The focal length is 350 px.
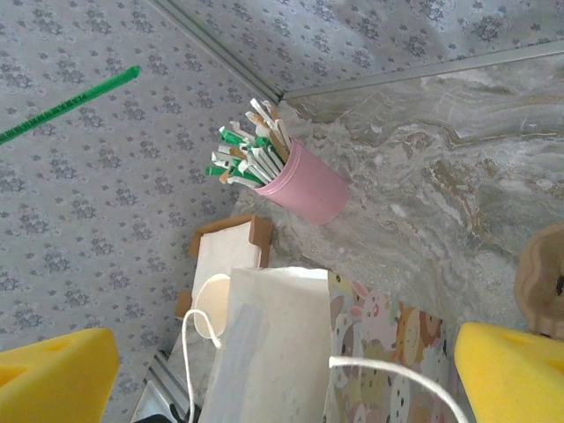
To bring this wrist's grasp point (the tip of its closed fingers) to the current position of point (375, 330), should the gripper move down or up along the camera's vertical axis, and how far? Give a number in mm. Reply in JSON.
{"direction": "down", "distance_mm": 61}

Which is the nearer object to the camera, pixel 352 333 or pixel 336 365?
pixel 336 365

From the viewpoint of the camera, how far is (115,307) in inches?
30.08

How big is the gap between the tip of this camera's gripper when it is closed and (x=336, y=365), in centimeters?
13.5

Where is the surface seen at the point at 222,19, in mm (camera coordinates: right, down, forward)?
(-132, -419, 745)

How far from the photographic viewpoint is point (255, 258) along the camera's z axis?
2.236 feet

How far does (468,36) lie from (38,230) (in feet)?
2.725

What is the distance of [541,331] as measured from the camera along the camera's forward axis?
30.8 centimetres

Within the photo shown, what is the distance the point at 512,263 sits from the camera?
40.4 centimetres

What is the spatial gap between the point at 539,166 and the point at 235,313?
0.408m

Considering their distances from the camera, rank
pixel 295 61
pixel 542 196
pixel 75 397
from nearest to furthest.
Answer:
pixel 75 397 → pixel 542 196 → pixel 295 61

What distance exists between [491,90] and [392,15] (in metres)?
0.198

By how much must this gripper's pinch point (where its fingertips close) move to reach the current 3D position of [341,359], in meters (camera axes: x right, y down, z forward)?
(0.035, 0.055, 0.116)

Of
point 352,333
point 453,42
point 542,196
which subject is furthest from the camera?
point 453,42

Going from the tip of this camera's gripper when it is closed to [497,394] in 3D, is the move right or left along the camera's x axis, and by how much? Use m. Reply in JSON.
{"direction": "right", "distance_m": 0.048}

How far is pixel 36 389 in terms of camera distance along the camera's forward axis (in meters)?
0.065

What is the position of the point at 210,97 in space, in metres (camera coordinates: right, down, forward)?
(-0.180, -0.282, 0.845)

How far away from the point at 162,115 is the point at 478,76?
627mm

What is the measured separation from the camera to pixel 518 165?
44.2cm

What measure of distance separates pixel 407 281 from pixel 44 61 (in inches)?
28.80

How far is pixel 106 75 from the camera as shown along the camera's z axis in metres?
0.692

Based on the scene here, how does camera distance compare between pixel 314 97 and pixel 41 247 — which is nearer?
pixel 41 247

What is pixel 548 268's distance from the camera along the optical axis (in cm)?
32.7

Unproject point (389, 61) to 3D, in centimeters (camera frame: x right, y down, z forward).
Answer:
(20.5, -29.2, 66.2)

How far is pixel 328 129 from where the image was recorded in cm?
72.9

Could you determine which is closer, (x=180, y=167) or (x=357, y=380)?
(x=357, y=380)

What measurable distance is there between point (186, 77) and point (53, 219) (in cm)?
42.0
